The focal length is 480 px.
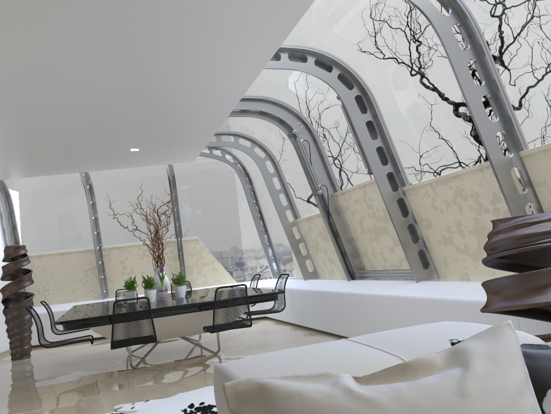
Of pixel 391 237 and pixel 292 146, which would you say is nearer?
pixel 391 237

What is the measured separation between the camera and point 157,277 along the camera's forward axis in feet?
21.7

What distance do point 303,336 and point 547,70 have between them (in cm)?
473

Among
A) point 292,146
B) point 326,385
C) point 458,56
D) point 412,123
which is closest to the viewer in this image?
point 326,385

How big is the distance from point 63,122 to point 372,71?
11.2ft

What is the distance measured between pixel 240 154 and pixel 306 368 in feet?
25.3

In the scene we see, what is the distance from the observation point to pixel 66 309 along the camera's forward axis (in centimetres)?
892

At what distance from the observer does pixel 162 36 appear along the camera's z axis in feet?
11.9

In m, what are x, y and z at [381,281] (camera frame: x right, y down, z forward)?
(1.27, 0.89, 5.72)

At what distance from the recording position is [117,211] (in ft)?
30.4

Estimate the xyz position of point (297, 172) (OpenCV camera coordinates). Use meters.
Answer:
(0.35, -0.53, 7.40)

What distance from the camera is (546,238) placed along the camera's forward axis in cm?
258

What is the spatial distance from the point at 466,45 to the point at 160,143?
4240 mm

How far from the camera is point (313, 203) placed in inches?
286

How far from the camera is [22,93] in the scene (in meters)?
4.40

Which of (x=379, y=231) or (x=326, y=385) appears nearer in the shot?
(x=326, y=385)

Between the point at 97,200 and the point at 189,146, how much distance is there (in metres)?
3.14

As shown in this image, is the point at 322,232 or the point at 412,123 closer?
the point at 412,123

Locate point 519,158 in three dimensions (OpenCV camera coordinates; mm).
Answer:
(1881, -371, 3678)

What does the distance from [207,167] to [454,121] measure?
579 centimetres

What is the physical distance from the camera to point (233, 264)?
9711 millimetres

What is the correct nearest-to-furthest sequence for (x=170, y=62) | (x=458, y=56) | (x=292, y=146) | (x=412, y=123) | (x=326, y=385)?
(x=326, y=385) < (x=458, y=56) < (x=170, y=62) < (x=412, y=123) < (x=292, y=146)

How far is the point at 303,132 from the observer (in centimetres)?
645
